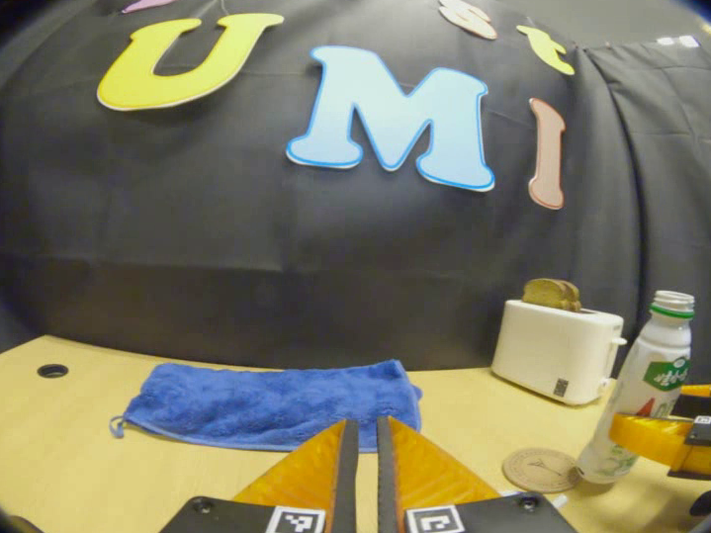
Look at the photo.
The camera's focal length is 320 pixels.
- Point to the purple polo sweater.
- I don't see any purple polo sweater in this image.
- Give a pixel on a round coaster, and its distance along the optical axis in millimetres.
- (540, 469), 233 millimetres
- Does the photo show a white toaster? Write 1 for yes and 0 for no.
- 1
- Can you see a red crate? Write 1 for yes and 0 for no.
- 0
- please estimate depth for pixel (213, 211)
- Roughly 487 millimetres from the viewpoint.
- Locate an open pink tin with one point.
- I'd need a view that shows the open pink tin, and this one doesn't.
